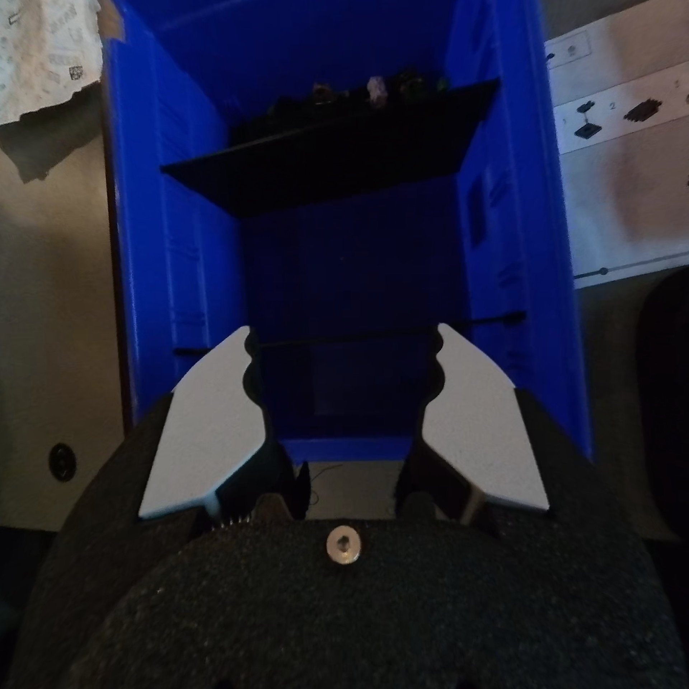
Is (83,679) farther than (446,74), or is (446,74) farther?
(446,74)

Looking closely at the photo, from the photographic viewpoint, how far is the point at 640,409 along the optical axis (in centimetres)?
19.1

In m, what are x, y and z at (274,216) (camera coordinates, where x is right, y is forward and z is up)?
(-0.060, 0.249, 0.110)

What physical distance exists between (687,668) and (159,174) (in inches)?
19.72

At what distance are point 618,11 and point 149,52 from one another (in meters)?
0.31

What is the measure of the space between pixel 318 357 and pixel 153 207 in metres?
0.15

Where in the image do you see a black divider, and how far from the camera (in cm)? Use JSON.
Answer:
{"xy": [335, 164], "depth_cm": 19.3}

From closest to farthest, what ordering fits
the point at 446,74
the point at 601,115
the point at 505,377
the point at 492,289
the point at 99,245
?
the point at 505,377
the point at 492,289
the point at 601,115
the point at 446,74
the point at 99,245

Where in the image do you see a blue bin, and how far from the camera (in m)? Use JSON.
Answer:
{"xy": [164, 223], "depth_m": 0.184}

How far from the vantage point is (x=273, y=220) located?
0.25 metres

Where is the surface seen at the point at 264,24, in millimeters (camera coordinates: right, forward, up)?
(-51, 186, 206)

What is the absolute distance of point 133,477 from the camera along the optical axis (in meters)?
0.07

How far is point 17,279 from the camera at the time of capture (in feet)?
0.93

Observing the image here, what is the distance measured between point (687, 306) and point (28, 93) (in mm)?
523

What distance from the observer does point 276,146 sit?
17.1 centimetres

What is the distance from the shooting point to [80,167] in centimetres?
26.3

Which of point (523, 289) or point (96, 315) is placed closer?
point (523, 289)

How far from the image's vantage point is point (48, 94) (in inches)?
9.61

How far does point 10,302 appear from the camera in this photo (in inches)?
11.31
